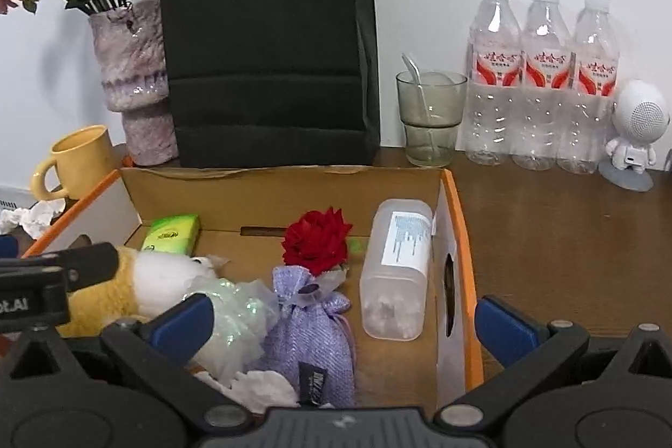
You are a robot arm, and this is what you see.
Prompt: Tap the white plastic bottle at (493, 41) on its left side, camera view. Does the white plastic bottle at (493, 41) end up closer or farther, relative to the red flower at (316, 246)? Answer in JSON.
Response: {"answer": "farther"}

Prompt: If you reflected this image in a mirror held along its bottom edge, would the reflection show the white plastic bottle at (493, 41) to the left or right of the red flower at (316, 246)? Answer in JSON.
Response: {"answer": "right"}

